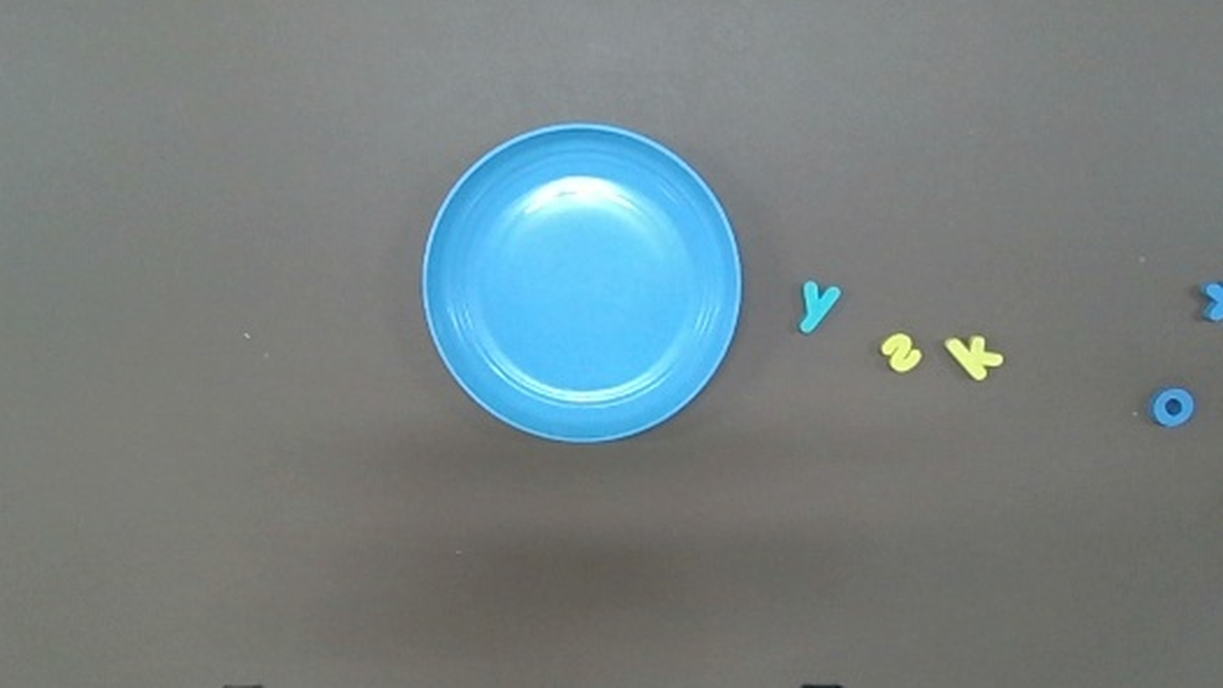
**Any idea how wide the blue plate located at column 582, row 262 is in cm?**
19.7

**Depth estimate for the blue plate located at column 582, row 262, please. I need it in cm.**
57.2

